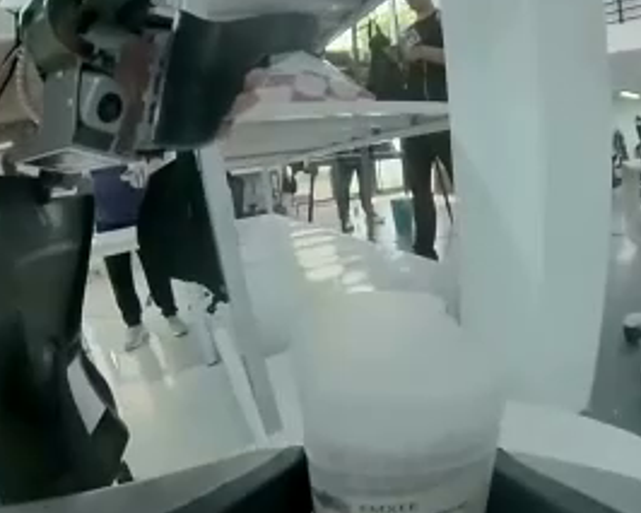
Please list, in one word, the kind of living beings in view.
People
How far is the point at (391, 475) from me, looking through this camera in cm? No need to be exact. Write numbers in words.
seven centimetres
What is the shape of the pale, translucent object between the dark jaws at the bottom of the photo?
Roughly cylindrical, like a cup
In this picture, how far from the camera is the surface at (302, 278) in cm? No need to be exact. Write numbers in words.
one hundred six centimetres
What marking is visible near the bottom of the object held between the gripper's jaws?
There is a line of small, dark printed lettering near the bottom of the object.
